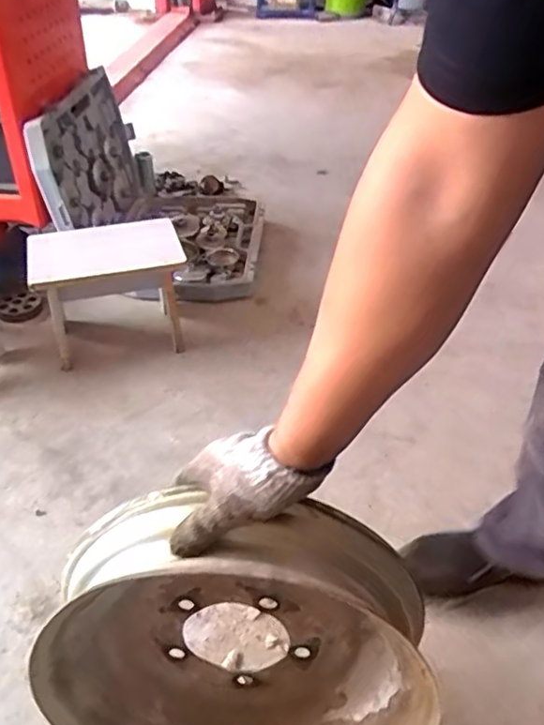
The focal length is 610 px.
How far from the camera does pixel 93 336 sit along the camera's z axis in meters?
1.361

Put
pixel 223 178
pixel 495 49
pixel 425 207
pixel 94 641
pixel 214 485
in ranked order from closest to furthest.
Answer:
pixel 495 49, pixel 425 207, pixel 214 485, pixel 94 641, pixel 223 178

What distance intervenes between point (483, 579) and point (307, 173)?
1552mm

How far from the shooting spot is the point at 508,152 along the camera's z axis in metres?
0.312

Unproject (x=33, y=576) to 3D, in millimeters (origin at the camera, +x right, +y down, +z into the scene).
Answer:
(-357, 320, 866)

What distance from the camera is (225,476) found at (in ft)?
1.633

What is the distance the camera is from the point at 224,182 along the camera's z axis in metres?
2.038

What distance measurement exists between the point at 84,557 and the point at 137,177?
5.004ft

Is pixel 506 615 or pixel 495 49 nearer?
pixel 495 49

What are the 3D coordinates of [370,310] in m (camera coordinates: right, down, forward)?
(0.062, -0.033, 0.401)

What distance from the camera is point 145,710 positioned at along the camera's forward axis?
0.649 m

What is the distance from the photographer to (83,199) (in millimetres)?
1491

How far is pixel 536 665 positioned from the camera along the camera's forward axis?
2.649ft

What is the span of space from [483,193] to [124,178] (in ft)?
5.197

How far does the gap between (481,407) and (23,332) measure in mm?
990

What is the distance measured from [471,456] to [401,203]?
79.6 centimetres

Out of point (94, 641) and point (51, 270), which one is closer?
point (94, 641)

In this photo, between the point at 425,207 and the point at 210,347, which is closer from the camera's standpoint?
the point at 425,207

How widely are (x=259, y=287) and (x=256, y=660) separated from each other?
0.890 metres

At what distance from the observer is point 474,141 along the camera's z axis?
1.021 feet

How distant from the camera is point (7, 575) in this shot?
34.05 inches

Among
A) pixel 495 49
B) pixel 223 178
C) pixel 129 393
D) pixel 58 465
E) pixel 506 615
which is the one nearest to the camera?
pixel 495 49

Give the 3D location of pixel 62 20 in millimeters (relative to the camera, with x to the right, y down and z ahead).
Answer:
(-508, -823, 1471)
